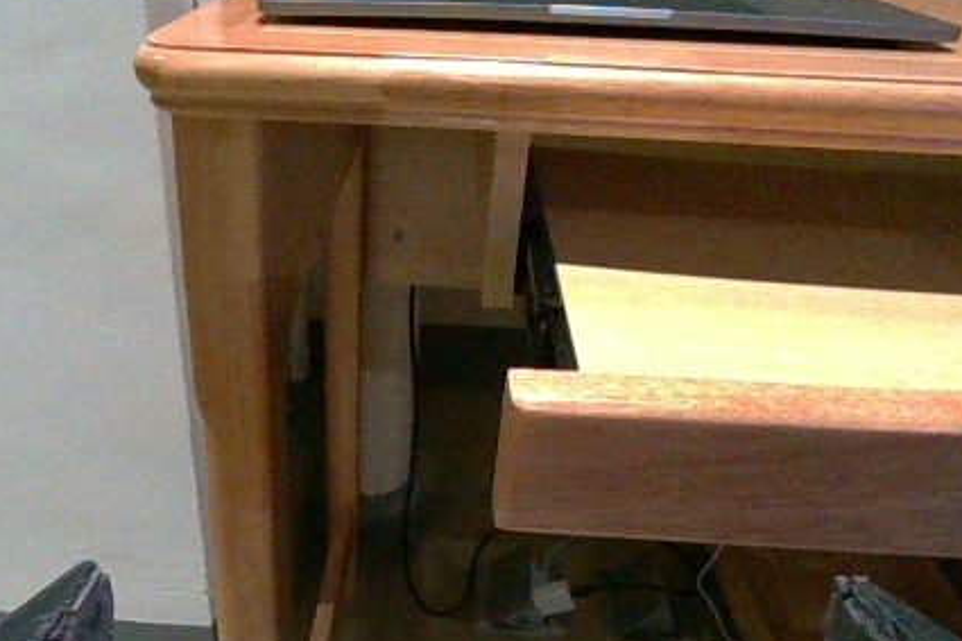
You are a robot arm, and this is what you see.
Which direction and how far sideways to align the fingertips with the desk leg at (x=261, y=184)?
Just about 6.1 cm to the left.
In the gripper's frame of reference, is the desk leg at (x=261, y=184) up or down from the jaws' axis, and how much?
You'd move 3.5 cm down.
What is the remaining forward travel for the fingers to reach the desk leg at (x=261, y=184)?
Something like 29.1 cm.
